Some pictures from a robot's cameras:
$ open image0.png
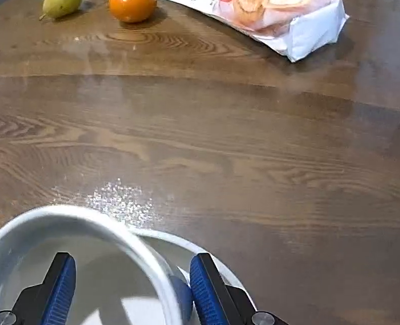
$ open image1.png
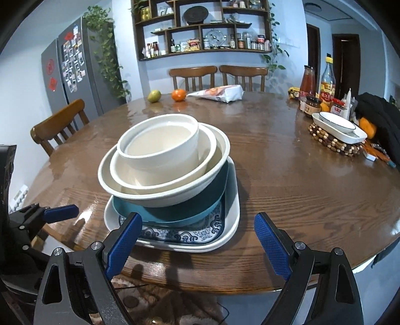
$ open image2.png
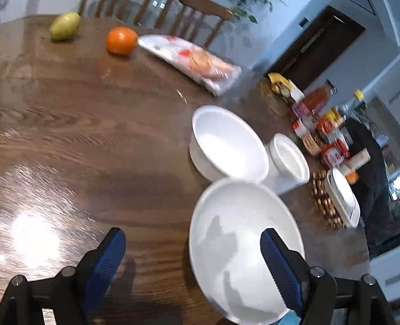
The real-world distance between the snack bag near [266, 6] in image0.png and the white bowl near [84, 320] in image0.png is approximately 30 cm.
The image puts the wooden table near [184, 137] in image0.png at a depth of 26 cm.
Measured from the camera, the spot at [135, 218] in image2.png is 17 cm away.
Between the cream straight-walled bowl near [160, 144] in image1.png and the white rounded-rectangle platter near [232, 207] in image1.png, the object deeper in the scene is the cream straight-walled bowl.
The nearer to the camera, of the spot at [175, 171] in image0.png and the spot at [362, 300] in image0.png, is the spot at [362, 300] in image0.png.
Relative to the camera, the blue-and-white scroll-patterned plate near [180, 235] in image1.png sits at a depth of 14 cm.
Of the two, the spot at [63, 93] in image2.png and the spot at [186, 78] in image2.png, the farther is the spot at [186, 78] in image2.png.
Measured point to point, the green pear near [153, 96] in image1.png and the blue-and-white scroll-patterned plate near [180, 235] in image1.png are 62 cm apart.
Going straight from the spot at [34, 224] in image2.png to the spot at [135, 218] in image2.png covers 10 cm.
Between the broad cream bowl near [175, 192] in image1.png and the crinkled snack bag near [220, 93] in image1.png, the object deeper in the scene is the crinkled snack bag.
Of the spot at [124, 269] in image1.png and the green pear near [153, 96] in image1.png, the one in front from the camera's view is the spot at [124, 269] in image1.png.
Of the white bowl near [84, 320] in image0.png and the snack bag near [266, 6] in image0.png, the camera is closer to the white bowl.
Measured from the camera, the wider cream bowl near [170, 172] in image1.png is 13 cm away.
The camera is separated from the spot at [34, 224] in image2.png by 12 cm.
